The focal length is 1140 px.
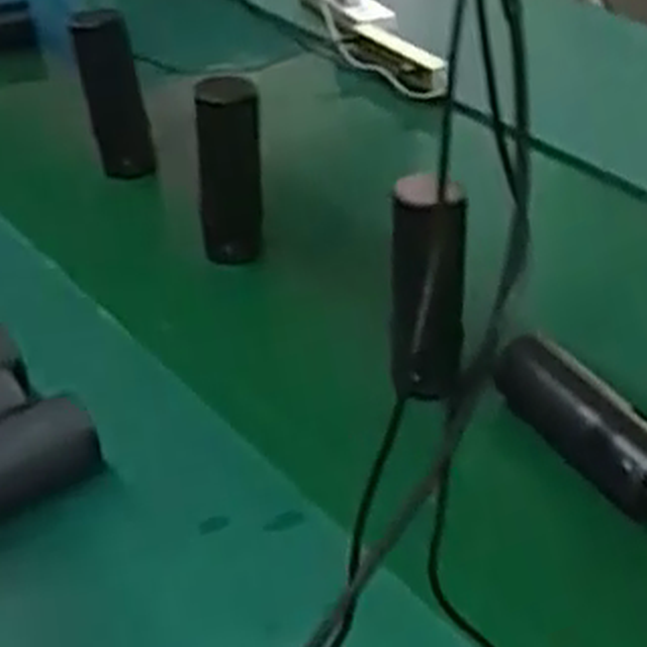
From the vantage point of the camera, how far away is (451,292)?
2.731 feet

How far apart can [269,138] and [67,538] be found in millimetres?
893

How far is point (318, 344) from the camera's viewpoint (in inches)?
62.02

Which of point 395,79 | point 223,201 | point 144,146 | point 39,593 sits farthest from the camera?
point 395,79

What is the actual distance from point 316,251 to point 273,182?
13.8cm

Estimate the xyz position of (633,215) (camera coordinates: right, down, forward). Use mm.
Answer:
(346, -120, 1238)

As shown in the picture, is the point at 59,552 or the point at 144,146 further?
the point at 144,146

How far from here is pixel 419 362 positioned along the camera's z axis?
85.9cm

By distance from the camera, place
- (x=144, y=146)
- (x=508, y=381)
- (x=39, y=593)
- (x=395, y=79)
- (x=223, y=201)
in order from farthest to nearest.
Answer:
(x=395, y=79), (x=144, y=146), (x=223, y=201), (x=508, y=381), (x=39, y=593)

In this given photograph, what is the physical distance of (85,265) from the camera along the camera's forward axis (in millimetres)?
1557

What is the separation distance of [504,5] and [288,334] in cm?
118.2

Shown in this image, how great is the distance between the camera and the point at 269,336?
62.38 inches

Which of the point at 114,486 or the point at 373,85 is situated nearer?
the point at 114,486

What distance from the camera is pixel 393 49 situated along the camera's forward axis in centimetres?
145.8

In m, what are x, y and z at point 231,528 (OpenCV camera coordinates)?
(-0.059, 0.135, 0.760)

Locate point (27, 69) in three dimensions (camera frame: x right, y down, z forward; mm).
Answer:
(-401, -346, 1577)

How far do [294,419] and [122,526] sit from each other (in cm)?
84.6

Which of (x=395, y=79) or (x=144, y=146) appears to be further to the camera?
(x=395, y=79)

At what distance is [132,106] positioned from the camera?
48.04 inches

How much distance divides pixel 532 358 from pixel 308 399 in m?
0.823

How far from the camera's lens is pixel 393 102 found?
1471 mm

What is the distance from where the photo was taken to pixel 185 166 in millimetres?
1409

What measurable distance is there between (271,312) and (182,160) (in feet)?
0.842
